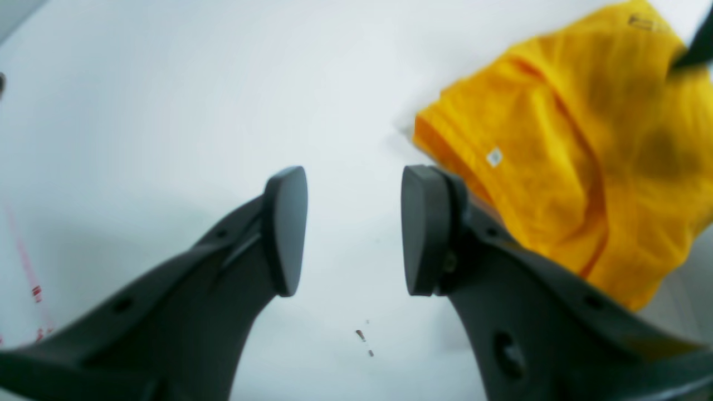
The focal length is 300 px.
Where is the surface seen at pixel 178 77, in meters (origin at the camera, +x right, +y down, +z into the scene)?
(-0.199, -0.136, 0.324)

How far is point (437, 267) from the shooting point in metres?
0.088

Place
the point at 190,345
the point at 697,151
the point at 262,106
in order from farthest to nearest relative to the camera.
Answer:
the point at 262,106 → the point at 697,151 → the point at 190,345

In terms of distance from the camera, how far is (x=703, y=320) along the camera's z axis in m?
0.231

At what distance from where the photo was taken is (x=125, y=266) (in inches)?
11.22

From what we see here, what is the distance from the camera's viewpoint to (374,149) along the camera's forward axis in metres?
0.287

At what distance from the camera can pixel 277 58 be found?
317 mm

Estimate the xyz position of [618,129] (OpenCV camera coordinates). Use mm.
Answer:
(196, -57, 230)

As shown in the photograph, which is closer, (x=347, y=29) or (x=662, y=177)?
(x=662, y=177)

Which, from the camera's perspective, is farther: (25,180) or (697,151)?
(25,180)

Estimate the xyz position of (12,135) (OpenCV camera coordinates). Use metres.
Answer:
(-0.396, -0.077, 0.333)

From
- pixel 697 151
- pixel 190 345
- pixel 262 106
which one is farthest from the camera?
pixel 262 106

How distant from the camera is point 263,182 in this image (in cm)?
29.2

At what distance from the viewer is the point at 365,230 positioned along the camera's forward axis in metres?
0.272

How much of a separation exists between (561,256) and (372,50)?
25.5 cm

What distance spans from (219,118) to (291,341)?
0.229m

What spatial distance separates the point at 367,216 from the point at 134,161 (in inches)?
9.77

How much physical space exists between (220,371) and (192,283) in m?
0.025

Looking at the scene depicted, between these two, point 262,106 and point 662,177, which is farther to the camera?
point 262,106

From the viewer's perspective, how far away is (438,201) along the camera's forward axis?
0.086 metres

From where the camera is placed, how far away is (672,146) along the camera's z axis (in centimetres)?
22.3

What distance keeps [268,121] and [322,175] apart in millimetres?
81

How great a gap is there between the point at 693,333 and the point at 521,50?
260 mm
